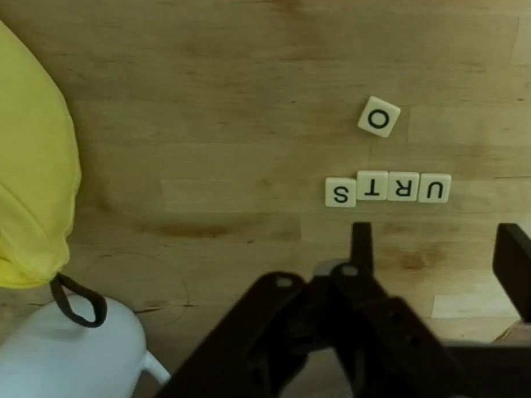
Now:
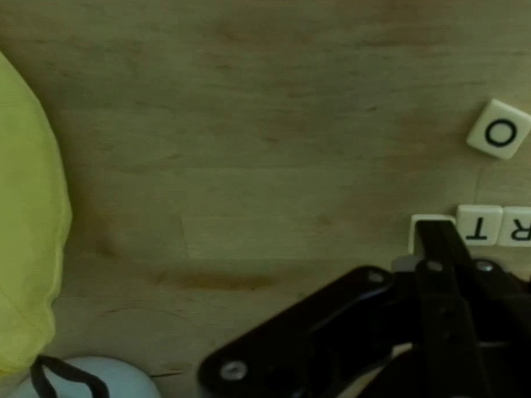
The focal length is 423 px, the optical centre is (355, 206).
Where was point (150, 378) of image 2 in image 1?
[134, 313]
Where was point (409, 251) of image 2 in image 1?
[326, 205]
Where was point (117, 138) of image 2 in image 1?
[115, 121]
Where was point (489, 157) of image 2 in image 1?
[374, 136]
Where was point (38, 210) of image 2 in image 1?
[61, 168]
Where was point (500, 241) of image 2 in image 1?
[389, 197]
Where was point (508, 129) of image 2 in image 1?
[383, 117]
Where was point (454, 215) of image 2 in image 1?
[355, 177]
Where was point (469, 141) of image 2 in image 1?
[359, 124]
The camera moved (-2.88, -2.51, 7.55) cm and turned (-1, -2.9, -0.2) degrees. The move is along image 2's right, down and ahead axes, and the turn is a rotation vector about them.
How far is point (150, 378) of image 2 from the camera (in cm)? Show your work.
In image 1: (134, 313)
Lens distortion: small
Without the rotation = (134, 313) rotated by (1, 2.9, 0.2) degrees = (161, 302)
Parallax in y = 302 − 378 = -76 px
Pixels from centre = 302 − 206 = 96 px
Depth = (focal length × move down − pixels from centre × move ahead) ÷ parallax = (423 × (-2.51) − 96 × 7.55) ÷ (-76) = (-1061.73 − 724.8) ÷ (-76) = -1786.53 ÷ (-76) = 23.5 cm
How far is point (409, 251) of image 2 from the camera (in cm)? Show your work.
In image 1: (326, 205)
Lens distortion: small
Without the rotation = (326, 205) rotated by (1, 2.9, 0.2) degrees = (347, 198)
Parallax in x = 347 − 409 = -62 px
Pixels from centre = 347 − 355 = -8 px
Depth = (focal length × move right − pixels from centre × move ahead) ÷ parallax = (423 × (-2.88) − (-8) × 7.55) ÷ (-62) = (-1218.24 − (-60.4)) ÷ (-62) = -1157.84 ÷ (-62) = 18.7 cm
